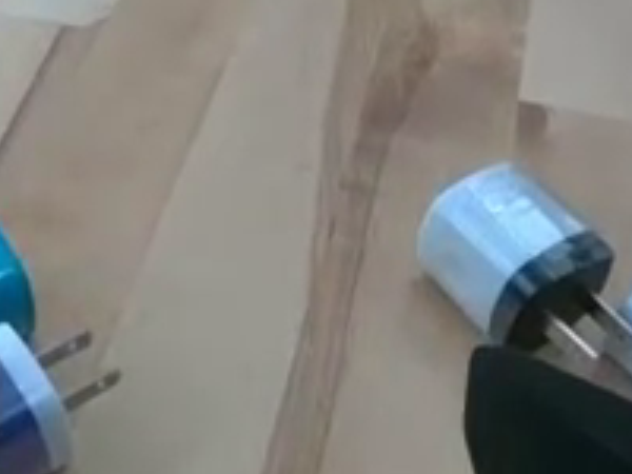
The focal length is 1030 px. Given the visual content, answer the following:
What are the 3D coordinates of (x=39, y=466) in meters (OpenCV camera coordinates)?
(-0.059, 0.049, 0.212)

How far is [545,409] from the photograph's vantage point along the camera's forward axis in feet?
0.31

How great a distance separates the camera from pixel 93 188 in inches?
11.12

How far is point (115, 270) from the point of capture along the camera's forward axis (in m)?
0.27

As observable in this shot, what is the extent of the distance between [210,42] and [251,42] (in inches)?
0.52

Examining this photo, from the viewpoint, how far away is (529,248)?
0.24 metres

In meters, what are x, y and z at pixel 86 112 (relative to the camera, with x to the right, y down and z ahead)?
(-0.070, -0.038, 0.302)

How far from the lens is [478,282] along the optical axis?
248 millimetres

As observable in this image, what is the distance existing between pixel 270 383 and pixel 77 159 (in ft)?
0.30

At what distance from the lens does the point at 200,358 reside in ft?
0.82

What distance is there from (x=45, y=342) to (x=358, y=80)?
0.13 metres

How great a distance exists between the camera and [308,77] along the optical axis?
320mm

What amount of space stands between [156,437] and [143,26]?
151 millimetres

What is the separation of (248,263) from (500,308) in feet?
0.21

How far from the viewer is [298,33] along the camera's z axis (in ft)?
1.09

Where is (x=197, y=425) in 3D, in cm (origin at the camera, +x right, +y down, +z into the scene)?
(-2.8, 4.3, 23.8)

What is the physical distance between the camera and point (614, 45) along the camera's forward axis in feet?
1.12

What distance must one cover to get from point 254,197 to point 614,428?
0.20 metres
